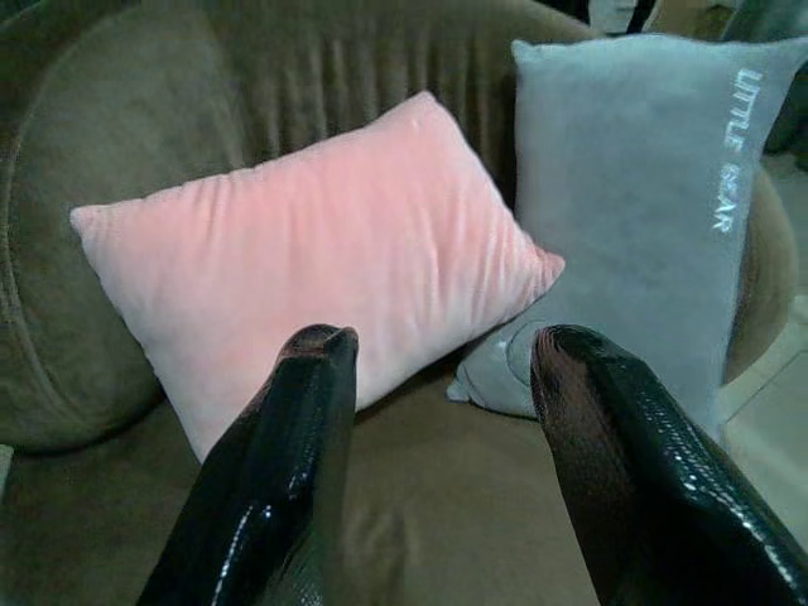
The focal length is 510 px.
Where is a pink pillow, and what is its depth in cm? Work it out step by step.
Location: (380, 230)
Edge pixels: (136, 336), (508, 211)
Size in pixels = √((508 − 136)² + (336 − 211)²) = 392 px
True size ≈ 35.4 cm
Distance from the camera = focal length × true size ÷ size in pixels = 510 × 35.4 ÷ 392 = 46.1 cm
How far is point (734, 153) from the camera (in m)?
0.448
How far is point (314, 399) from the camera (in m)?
0.069
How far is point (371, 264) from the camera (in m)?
0.448
